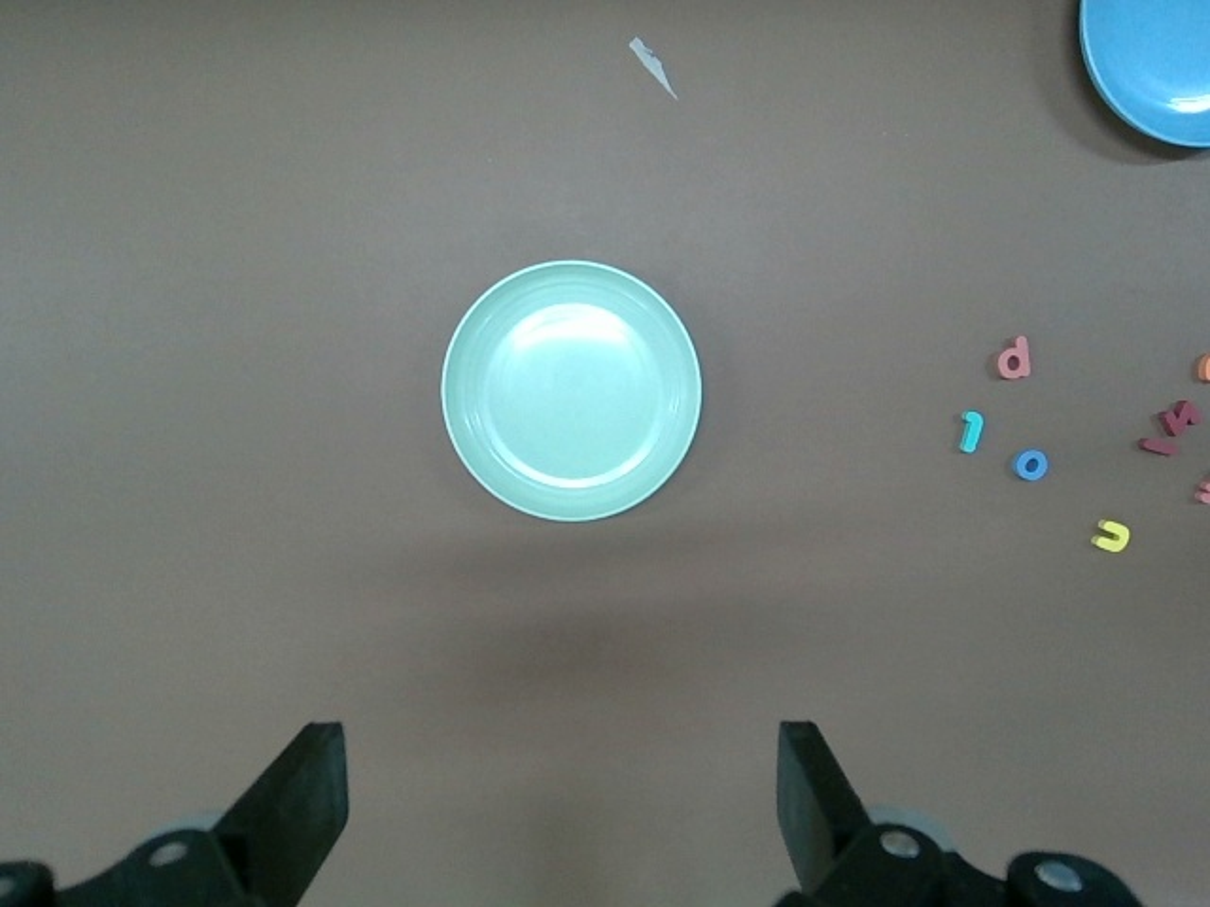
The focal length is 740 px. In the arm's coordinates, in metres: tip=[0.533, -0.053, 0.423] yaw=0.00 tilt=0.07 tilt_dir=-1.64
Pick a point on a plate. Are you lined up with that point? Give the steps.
Plate: pixel (570, 376)
Going straight down, the gripper lands at: (600, 457)
Error right in the picture ≈ -0.023 m
Error up in the picture ≈ 0.064 m
Picture right, in the arm's axes = (cos(yaw), sin(yaw)) = (cos(0.00), sin(0.00)) = (1.000, 0.000)
Picture up, in the arm's axes = (-sin(yaw), cos(yaw)) = (0.000, 1.000)
Move = error right * picture right + error up * picture up = -0.023 * (1.000, 0.000) + 0.064 * (0.000, 1.000) = (-0.023, 0.064) m
Goal = tip + move = (0.533, -0.053) + (-0.023, 0.064) = (0.510, 0.011) m
Length of the move = sqrt((-0.023)^2 + 0.064^2) = 0.068 m
Lined up (within 0.02 m)? 0.068 >= 0.02, so no
